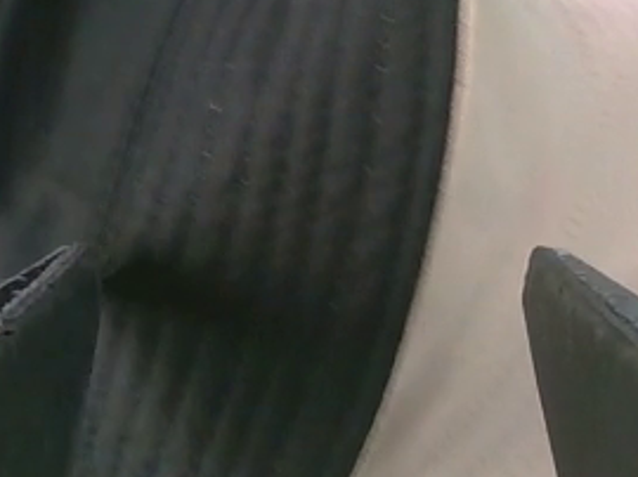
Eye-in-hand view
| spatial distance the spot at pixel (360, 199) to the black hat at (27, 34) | 0.071 meters |
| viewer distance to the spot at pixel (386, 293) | 0.143 meters |
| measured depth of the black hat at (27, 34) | 0.167 meters |
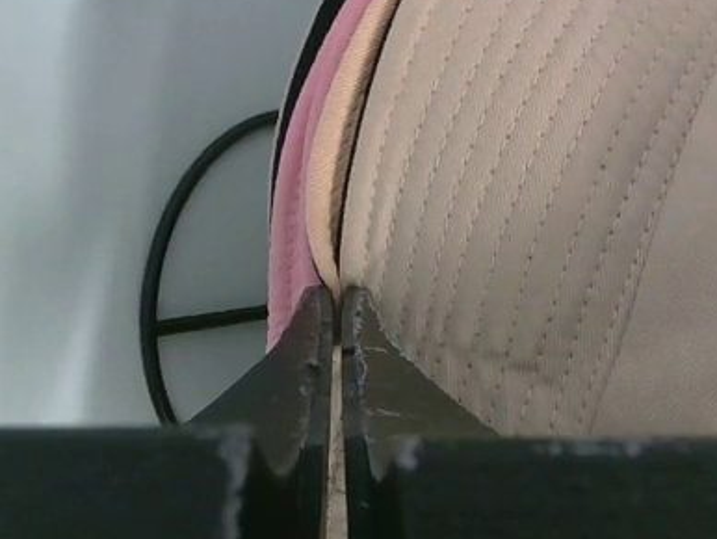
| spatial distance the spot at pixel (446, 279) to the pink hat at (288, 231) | 0.033 meters |
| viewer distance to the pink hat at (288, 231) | 0.141 meters |
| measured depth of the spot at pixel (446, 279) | 0.130 meters |
